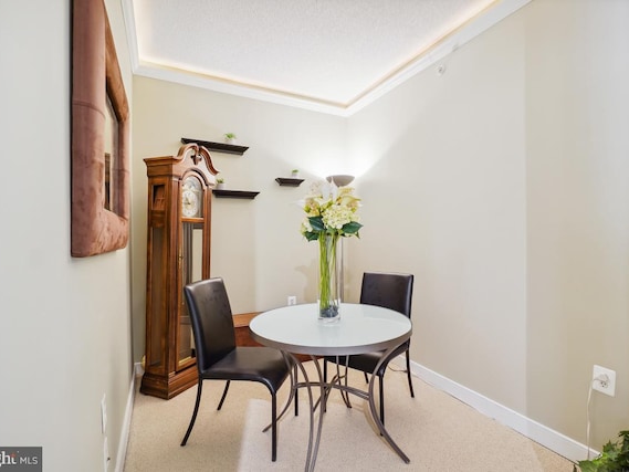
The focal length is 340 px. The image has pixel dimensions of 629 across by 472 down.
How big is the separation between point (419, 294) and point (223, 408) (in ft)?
5.70

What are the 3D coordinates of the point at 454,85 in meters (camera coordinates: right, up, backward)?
(1.06, 1.13, -2.53)

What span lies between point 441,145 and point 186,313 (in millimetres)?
2351

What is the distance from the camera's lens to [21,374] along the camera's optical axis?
642 mm

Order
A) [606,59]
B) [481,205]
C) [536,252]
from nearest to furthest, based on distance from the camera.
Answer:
[606,59] → [536,252] → [481,205]

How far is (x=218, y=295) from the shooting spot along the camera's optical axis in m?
2.18

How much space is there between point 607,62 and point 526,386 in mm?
1813

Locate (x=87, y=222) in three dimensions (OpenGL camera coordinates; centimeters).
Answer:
(-64, 4, -97)

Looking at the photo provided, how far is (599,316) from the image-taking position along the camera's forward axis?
5.53ft

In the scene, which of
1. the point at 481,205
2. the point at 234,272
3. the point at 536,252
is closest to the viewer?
the point at 536,252

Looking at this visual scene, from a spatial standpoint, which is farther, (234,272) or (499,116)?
(234,272)

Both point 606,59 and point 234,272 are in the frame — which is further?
point 234,272

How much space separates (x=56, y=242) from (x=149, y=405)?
1996 millimetres

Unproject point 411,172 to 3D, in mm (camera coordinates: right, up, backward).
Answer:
(851, 551, -2952)

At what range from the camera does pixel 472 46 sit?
239cm

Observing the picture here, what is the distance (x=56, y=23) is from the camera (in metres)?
0.86

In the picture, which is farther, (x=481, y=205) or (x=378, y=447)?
(x=481, y=205)

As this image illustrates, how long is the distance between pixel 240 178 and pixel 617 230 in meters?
2.87

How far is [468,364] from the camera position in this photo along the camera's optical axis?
2416 millimetres

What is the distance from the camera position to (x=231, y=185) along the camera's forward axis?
3343 mm

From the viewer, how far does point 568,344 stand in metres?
1.82

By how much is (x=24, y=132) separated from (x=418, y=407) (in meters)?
2.53

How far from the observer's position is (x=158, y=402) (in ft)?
7.89
